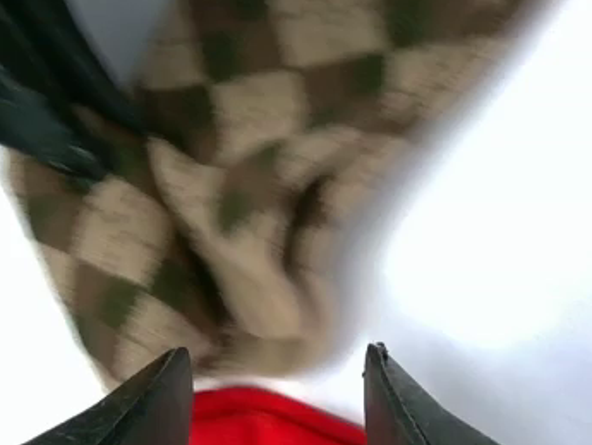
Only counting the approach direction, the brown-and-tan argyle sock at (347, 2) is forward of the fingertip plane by 7.1 cm.
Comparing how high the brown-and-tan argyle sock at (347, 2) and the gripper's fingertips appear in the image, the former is higher.
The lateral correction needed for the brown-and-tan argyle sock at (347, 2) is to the right.
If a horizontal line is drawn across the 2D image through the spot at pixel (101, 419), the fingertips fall above it.
